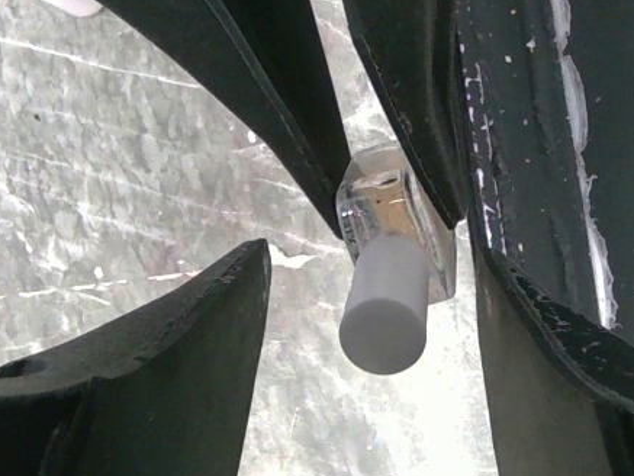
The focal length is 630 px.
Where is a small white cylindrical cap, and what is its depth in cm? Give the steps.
Pixel: (389, 290)
Opposite edges: (347, 302), (426, 306)
Apparent size = sqrt((426 - 347)**2 + (306 - 302)**2) = 79 px
Physical size ~ 1.5 cm
Distance = focal length * physical size / apparent size = 630 * 1.5 / 79 = 12.0 cm
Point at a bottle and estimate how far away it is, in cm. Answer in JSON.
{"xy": [398, 235], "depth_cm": 14.1}
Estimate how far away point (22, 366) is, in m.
0.08
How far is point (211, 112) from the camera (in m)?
0.42
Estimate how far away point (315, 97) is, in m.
0.13
